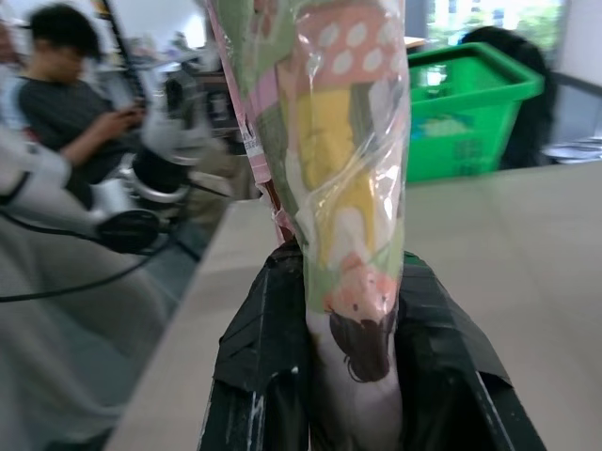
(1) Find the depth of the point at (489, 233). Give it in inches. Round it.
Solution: approximately 17 in
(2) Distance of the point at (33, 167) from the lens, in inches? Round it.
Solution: approximately 13 in
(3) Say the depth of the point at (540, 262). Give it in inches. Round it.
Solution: approximately 15 in
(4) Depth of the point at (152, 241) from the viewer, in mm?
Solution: approximately 401 mm
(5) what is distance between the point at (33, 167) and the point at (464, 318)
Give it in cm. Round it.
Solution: approximately 38 cm
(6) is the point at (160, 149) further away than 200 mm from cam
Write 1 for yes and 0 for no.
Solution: 1
